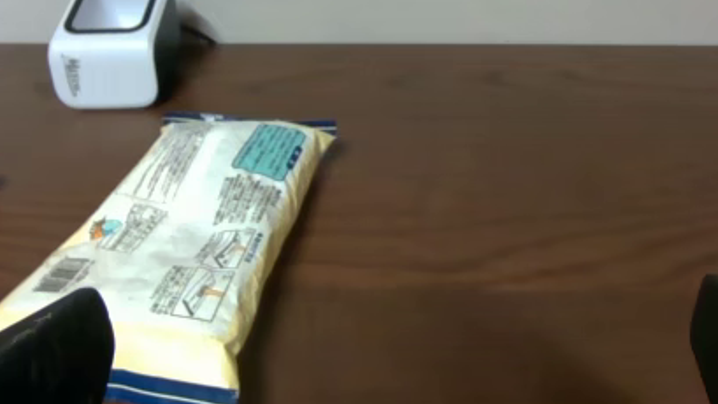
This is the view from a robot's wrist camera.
Q1. Suppose the gripper grabbed at its current spot and missed the white barcode scanner at [113, 44]; from the camera's view, was the miss to the left or right of the white barcode scanner at [113, 44]?
A1. Right.

Q2. If the photo were rotated a quarter turn clockwise, would the white barcode scanner at [113, 44] end up nearer the bottom or top?
A2. Top.

